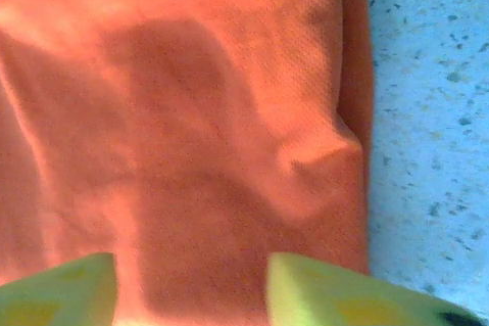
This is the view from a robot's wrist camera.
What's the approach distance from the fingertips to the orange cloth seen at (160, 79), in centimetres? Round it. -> Approximately 10 cm.
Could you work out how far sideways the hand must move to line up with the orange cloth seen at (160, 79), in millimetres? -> Should be 13 mm to the left.
